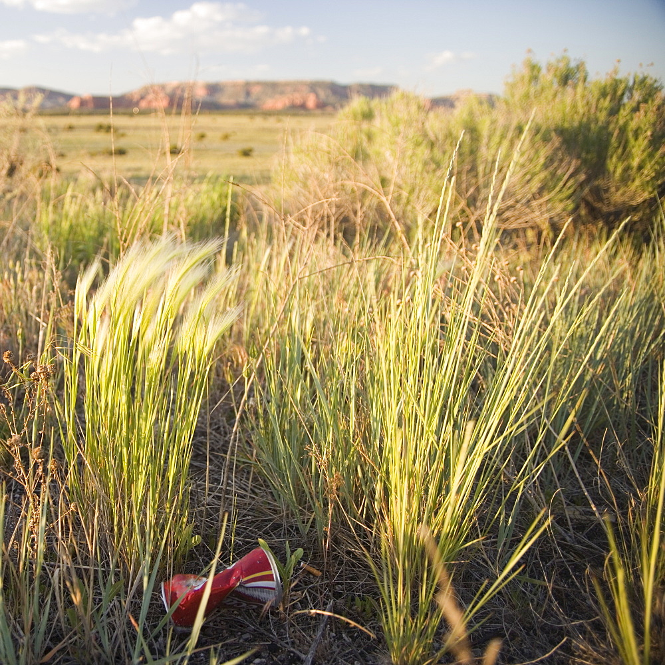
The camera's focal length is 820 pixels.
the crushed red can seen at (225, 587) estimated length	12.6 cm
